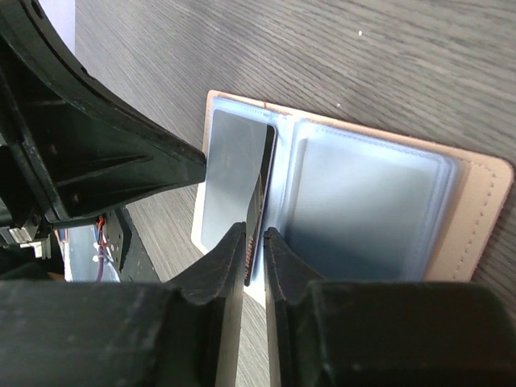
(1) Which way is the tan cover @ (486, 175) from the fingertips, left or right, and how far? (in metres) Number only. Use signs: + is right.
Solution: 0.065
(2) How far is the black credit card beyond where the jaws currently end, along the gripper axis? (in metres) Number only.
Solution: 0.013
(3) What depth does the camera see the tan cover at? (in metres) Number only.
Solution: 0.086
